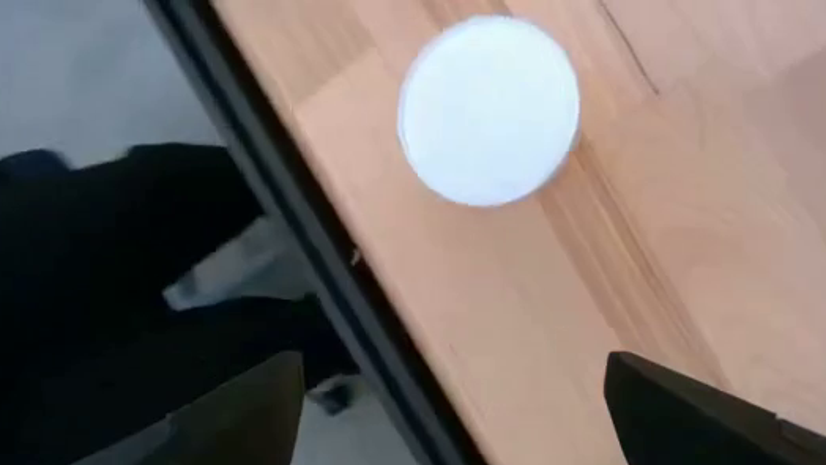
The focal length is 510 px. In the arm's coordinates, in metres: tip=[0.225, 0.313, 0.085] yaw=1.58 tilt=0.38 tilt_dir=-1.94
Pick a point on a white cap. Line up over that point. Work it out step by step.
White cap: at (489, 109)
Spot straight below the gripper: (532, 282)
Error right in the image ≈ -0.003 m
Error up in the image ≈ 0.057 m
Image right, in the arm's axes = (cos(yaw), sin(yaw)) = (cos(1.58), sin(1.58)) = (-0.009, 1.000)
Image up, in the arm's axes = (-sin(yaw), cos(yaw)) = (-1.000, -0.009)
Move = error right · image right + error up · image up = -0.003 · (-0.009, 1.000) + 0.057 · (-1.000, -0.009) = (-0.057, -0.004) m
Goal = tip + move = (0.225, 0.313) + (-0.057, -0.004) = (0.168, 0.309) m
Distance to move = √((-0.057)² + (-0.004)²) = 0.057 m
Lined up already (within 0.02 m)? 0.057 ≥ 0.02, so no
